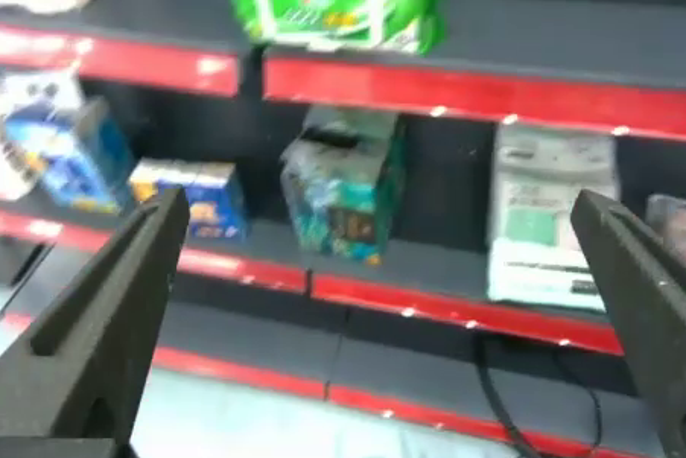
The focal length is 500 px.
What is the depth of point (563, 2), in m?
0.513
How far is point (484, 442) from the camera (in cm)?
109.1
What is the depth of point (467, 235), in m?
0.810
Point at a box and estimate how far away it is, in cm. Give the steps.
Location: (70, 142)
Opposite edges: (49, 107), (107, 212)
Apparent span = √((107 − 49)² + (212 − 107)²) = 120 px
Physical span ≈ 18.9 cm
Depth = focal length × physical span / apparent span = 500 × 18.9 / 120 = 78.8 cm
